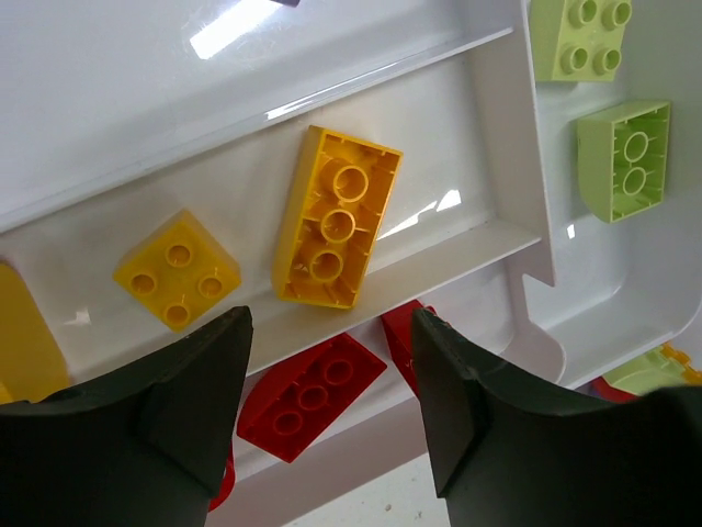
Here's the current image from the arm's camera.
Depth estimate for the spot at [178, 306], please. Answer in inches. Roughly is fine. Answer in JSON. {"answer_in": 6}
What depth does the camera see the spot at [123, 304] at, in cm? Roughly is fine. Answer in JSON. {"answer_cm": 17}
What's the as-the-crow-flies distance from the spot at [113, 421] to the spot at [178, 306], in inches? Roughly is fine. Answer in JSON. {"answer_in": 4}
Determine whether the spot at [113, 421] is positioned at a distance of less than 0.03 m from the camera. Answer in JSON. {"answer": false}
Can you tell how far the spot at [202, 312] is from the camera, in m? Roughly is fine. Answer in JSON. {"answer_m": 0.16}
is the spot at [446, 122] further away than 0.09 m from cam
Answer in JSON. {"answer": true}
